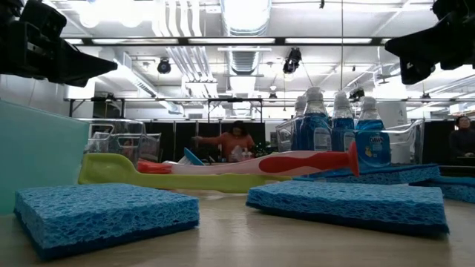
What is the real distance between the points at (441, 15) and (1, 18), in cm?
66.4
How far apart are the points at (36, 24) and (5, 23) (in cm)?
6.1
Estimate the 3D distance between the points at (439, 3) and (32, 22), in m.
0.60
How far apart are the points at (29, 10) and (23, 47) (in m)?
0.10
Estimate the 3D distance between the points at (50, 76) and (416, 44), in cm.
55.0
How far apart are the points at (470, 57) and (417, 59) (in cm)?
5.6
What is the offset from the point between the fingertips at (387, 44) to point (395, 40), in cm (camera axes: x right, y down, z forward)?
0.7, -0.4, -0.7
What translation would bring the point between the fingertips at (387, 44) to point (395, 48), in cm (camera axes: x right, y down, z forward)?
0.7, 0.8, -0.8
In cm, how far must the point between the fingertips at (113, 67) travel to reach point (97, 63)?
2.3
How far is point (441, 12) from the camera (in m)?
0.36
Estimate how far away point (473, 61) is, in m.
0.33
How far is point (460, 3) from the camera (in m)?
0.33
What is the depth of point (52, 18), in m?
0.37
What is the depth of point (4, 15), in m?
0.37
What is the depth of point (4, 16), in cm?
37.0
